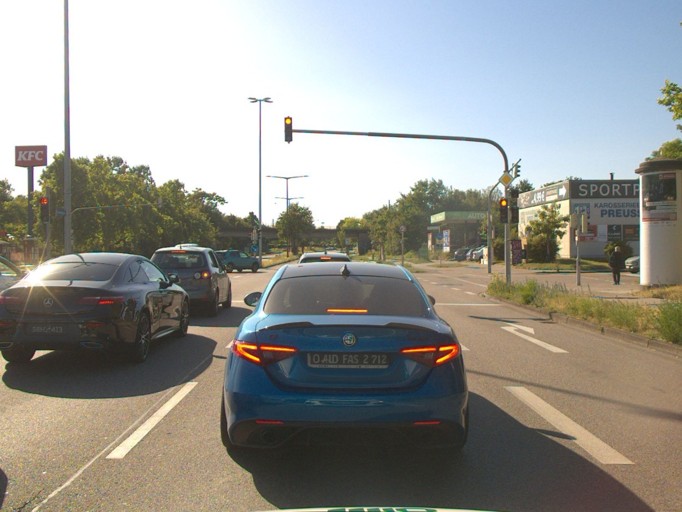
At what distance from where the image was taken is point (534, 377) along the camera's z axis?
8633 mm

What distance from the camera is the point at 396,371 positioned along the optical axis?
4.55 meters

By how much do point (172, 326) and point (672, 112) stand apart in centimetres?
2192

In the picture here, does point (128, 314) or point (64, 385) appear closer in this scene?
point (64, 385)

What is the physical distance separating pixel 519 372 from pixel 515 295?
12.8 m

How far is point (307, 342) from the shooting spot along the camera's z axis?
179 inches

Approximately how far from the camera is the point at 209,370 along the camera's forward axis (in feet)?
29.3

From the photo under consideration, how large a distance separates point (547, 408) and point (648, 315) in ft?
23.8

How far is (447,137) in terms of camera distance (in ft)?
81.0

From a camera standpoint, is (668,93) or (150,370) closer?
(150,370)

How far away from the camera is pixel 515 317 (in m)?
16.9

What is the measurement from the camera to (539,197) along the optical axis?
63.0 meters

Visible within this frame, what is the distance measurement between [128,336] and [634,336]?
8942 millimetres

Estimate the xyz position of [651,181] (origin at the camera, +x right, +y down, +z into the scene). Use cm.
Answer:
(1023, -232, 2264)

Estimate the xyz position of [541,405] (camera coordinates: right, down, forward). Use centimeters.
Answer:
(205, 146, 704)

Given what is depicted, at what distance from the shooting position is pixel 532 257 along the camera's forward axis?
181ft

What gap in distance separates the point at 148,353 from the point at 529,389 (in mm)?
5123

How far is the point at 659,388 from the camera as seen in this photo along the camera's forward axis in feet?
26.6

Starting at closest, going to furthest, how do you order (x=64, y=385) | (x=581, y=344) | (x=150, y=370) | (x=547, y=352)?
(x=64, y=385) < (x=150, y=370) < (x=547, y=352) < (x=581, y=344)

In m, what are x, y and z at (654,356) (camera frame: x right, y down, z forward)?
(4.89, 1.50, 10.72)

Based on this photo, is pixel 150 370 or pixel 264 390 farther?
pixel 150 370

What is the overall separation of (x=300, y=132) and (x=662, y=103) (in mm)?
13650

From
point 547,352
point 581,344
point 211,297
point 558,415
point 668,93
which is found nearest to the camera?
point 558,415
